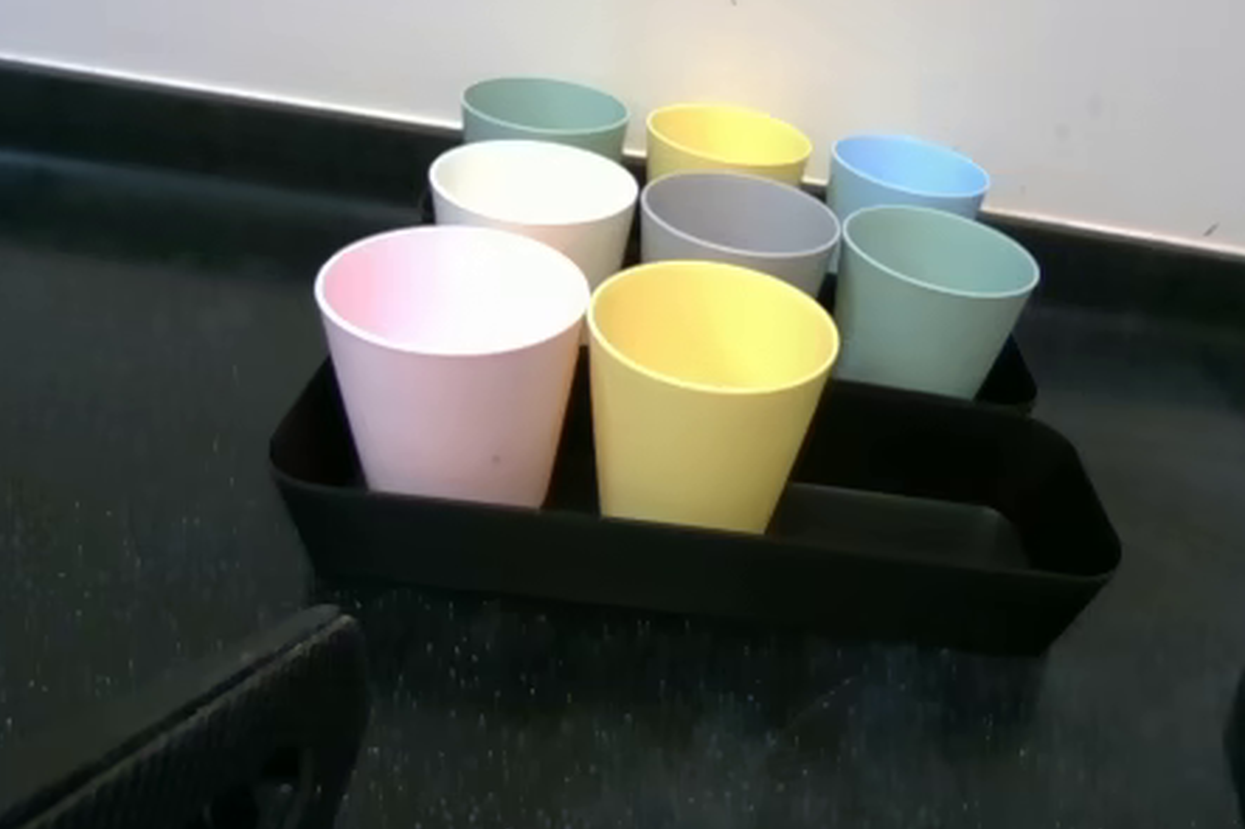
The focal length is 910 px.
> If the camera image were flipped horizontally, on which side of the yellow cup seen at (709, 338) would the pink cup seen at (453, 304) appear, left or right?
right
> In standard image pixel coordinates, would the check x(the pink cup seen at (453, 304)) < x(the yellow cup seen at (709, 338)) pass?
yes
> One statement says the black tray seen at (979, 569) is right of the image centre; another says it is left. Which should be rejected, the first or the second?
the second
